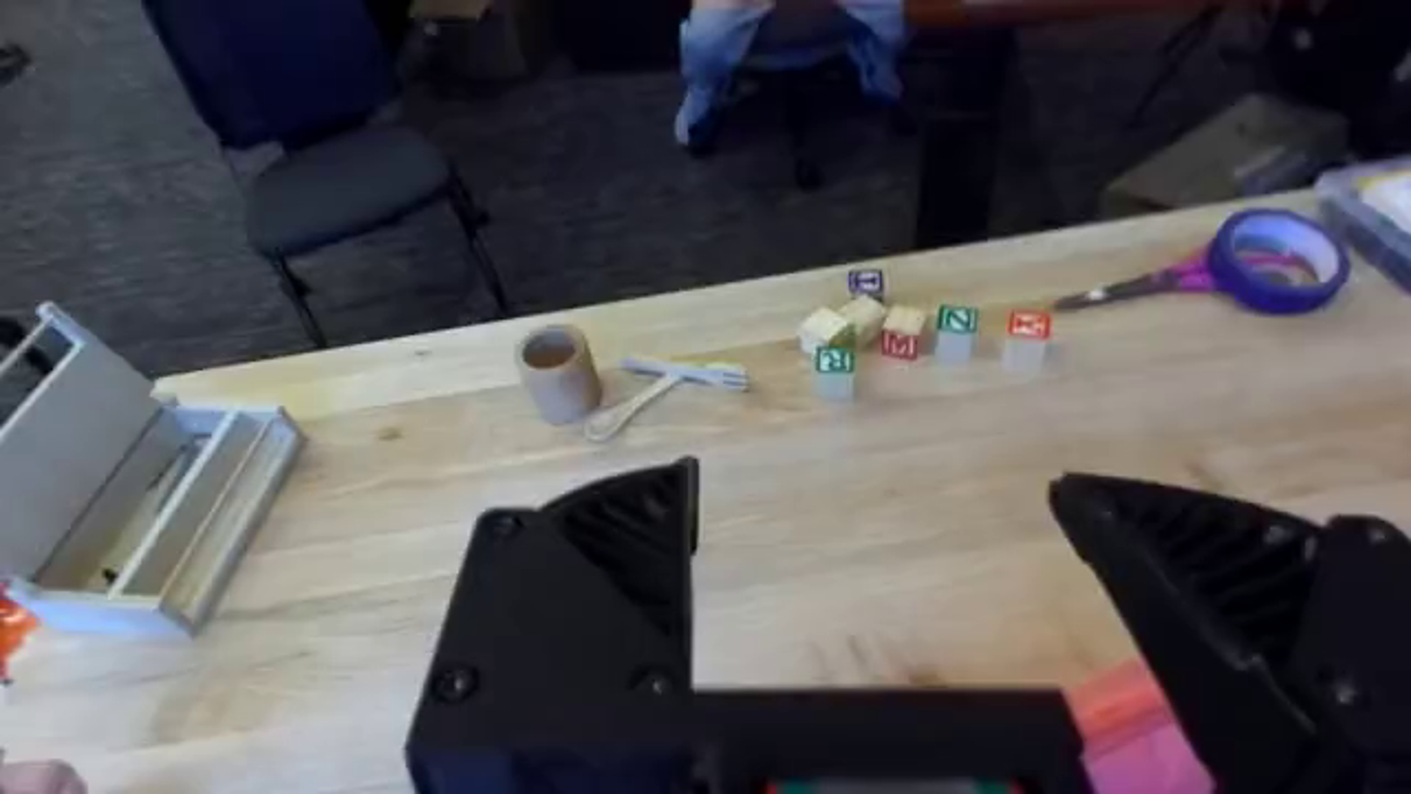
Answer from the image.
(1) Measure the width of the tape roll at pixel (x=561, y=382) from the image.
(A) 5.7 cm (B) 23.1 cm (C) 46.6 cm (D) 11.5 cm
Solution: A
(2) what is distance of the tape roll at pixel (x=561, y=382) to the camera
(A) 63.1 cm (B) 36.0 cm (C) 110.8 cm
Solution: A
